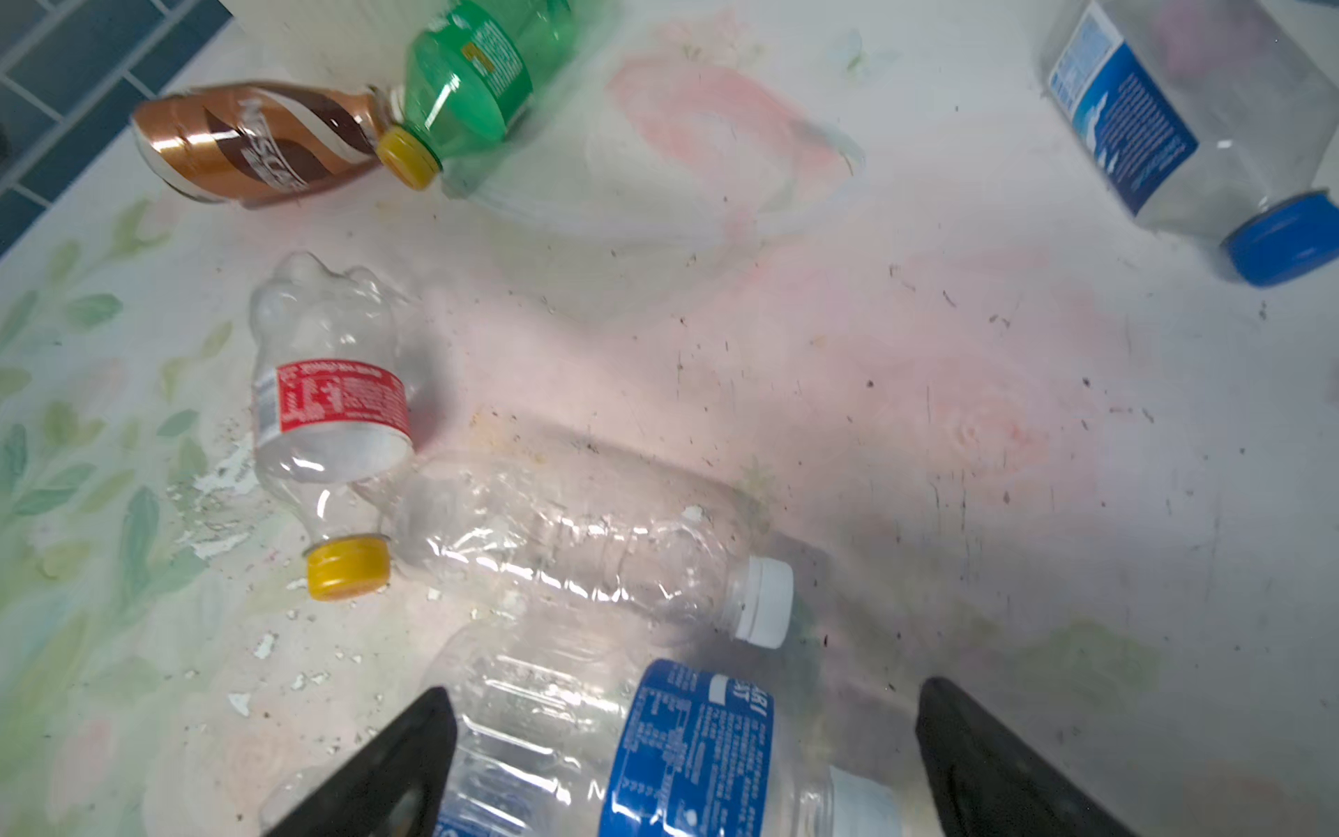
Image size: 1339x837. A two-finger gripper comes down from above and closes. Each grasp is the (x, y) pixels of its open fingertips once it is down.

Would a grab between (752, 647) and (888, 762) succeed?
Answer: No

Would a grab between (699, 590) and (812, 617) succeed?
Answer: Yes

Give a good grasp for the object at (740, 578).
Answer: [[699, 585], [813, 616]]

